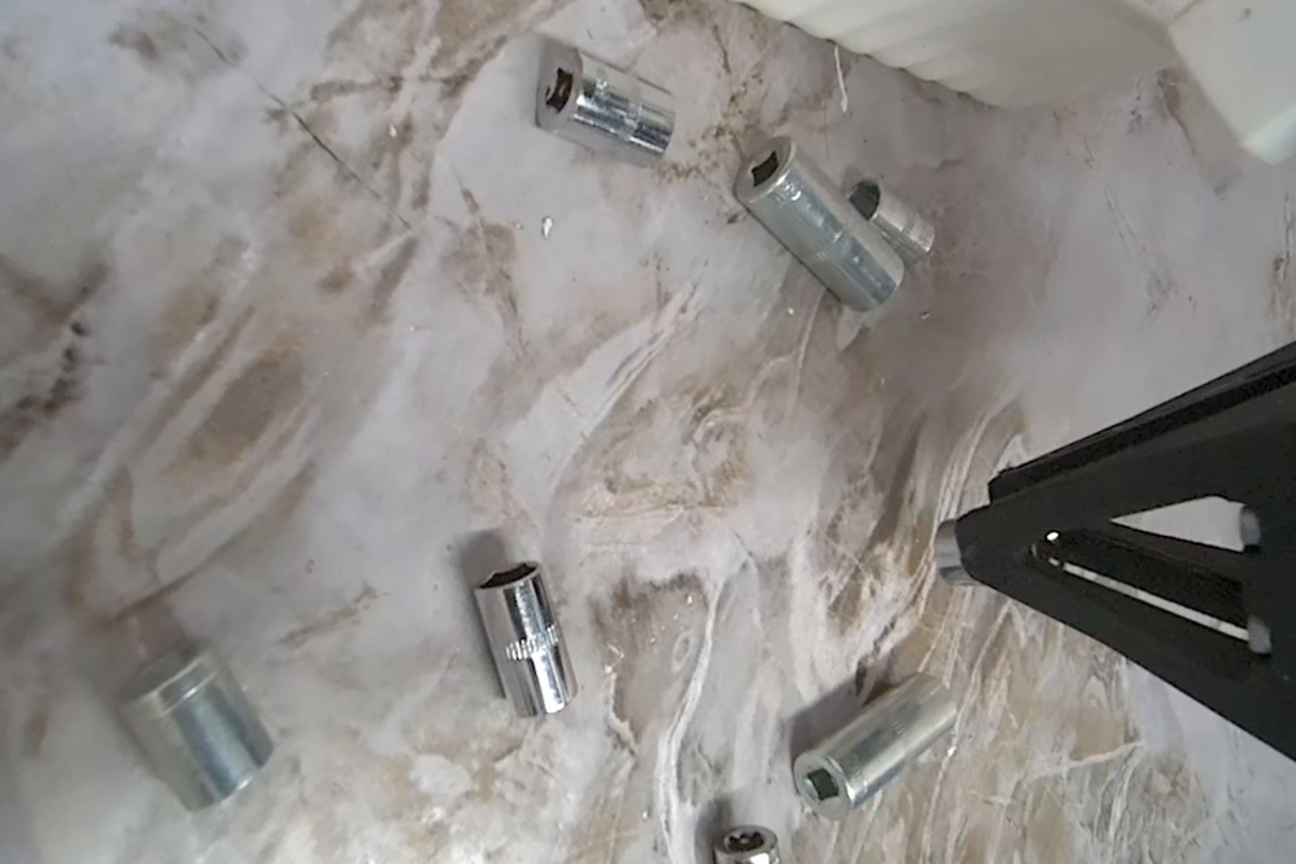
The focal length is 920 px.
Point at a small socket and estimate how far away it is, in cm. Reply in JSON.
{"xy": [602, 107], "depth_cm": 17.8}
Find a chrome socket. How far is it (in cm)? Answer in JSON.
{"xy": [848, 767], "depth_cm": 21.6}
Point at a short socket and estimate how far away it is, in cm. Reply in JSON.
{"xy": [748, 846], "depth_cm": 20.6}
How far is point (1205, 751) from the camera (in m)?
0.37
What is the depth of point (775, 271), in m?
0.23
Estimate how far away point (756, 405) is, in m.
0.22
